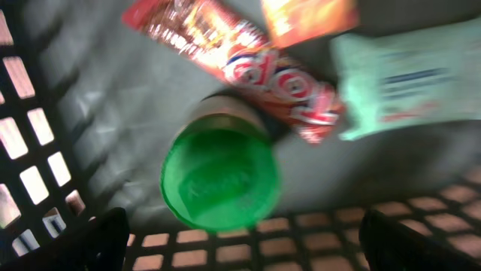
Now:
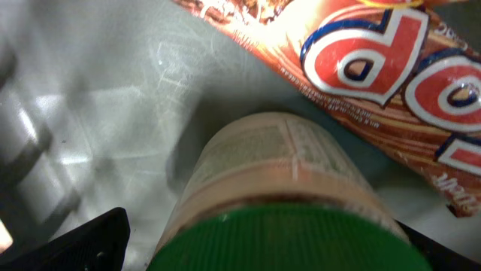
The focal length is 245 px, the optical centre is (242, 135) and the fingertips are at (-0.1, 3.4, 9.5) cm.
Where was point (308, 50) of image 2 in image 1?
[229, 67]
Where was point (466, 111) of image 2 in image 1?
[298, 92]
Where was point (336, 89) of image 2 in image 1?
[244, 83]
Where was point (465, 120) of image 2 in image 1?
[298, 96]
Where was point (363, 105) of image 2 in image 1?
[257, 91]
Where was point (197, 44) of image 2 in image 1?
[177, 66]
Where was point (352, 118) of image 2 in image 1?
[254, 98]
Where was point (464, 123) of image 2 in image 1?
[298, 97]
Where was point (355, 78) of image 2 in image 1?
[251, 79]
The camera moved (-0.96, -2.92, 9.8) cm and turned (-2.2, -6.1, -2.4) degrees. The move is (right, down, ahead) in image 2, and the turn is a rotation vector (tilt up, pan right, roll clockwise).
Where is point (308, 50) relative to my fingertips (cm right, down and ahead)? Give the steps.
Match in image 1: (229, 67)
Lens distortion: small
Corrected for the turn = (229, 67) rotated by (2.2, 6.1, 2.4) degrees = (258, 57)
Parallax in x = 258 - 308 = -50 px
Pixels from centre = 258 - 242 = 16 px
Depth = (focal length * move right - pixels from centre * move ahead) / parallax = (245 * (-0.96) - 16 * 9.8) / (-50) = (-235.2 - 156.8) / (-50) = -392 / (-50) = 7.8 cm
Right of the camera = (x - centre x) * depth / focal length = (308 - 242) * 7.8 / 245 = 2.1 cm
Down from the camera = (y - centre y) * depth / focal length = (50 - 135) * 7.8 / 245 = -2.7 cm
From the fingertips = (right, down, depth) - fingertips = (2.1, -2.7, 7.8) - (-0.1, 3.4, 9.5) = (2.2, -6.1, -1.7) cm
Between the fingers? no
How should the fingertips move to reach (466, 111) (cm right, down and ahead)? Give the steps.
Match in image 1: (298, 92)
Lens distortion: small
Corrected for the turn = (298, 92) rotated by (2.2, 6.1, 2.4) degrees = (329, 84)
Parallax in x = 329 - 466 = -137 px
Pixels from centre = 329 - 242 = 87 px
Depth = (focal length * move right - pixels from centre * move ahead) / parallax = (245 * (-0.96) - 87 * 9.8) / (-137) = (-235.2 - 852.6) / (-137) = -1087.8 / (-137) = 7.9 cm
Right of the camera = (x - centre x) * depth / focal length = (466 - 242) * 7.9 / 245 = 7.2 cm
Down from the camera = (y - centre y) * depth / focal length = (111 - 135) * 7.9 / 245 = -0.8 cm
From the fingertips = (right, down, depth) - fingertips = (7.2, -0.8, 7.9) - (-0.1, 3.4, 9.5) = (7.3, -4.2, -1.6) cm
Between the fingers? no
